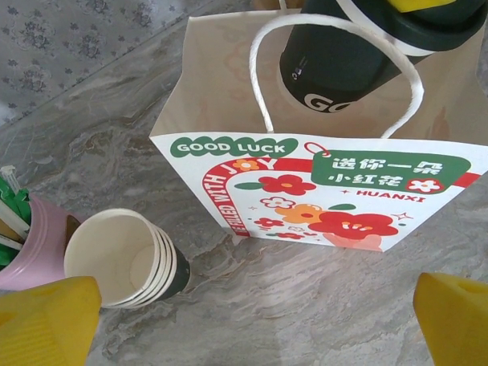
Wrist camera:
[request] To blur out the part of the white flowered paper bag at pixel 327,189 for privacy, which half of the image should I blur, right or left?
[reply] right
[request] If this photo were rotated 180 degrees, would the dark cup at pixel 351,53 end up right of centre?
[reply] no
[request] Turning the camera which way, left or right, would fail to move the dark cup at pixel 351,53 toward the centre of the frame?
[reply] left
